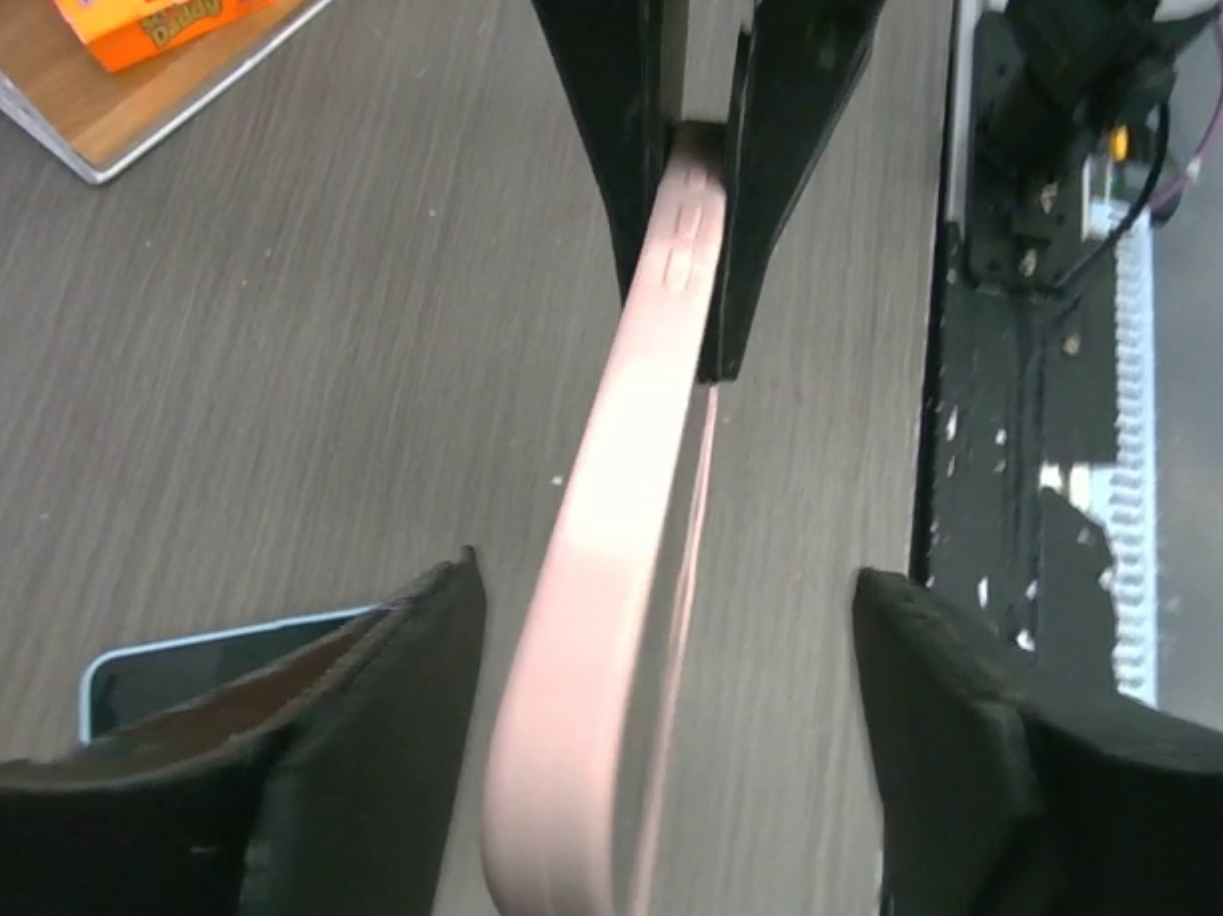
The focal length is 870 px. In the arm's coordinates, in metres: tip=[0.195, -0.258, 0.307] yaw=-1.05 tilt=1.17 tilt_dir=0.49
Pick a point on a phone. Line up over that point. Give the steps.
Phone: pixel (143, 678)
Going straight down, the gripper lands at: (670, 581)
Offset right in the picture ≈ -0.232 m
Offset up in the picture ≈ 0.001 m
Picture right, in the arm's axes = (cos(yaw), sin(yaw)) = (cos(-1.05), sin(-1.05)) = (0.498, -0.867)
Picture up, in the arm's axes = (-sin(yaw), cos(yaw)) = (0.867, 0.498)
Move = offset right * picture right + offset up * picture up = -0.232 * (0.498, -0.867) + 0.001 * (0.867, 0.498) = (-0.115, 0.202) m
Goal = tip + move = (0.195, -0.258) + (-0.115, 0.202) = (0.080, -0.056) m
Distance to move = sqrt((-0.115)^2 + 0.202^2) = 0.232 m
Lined up before moving (within 0.02 m)? 0.232 >= 0.02, so no
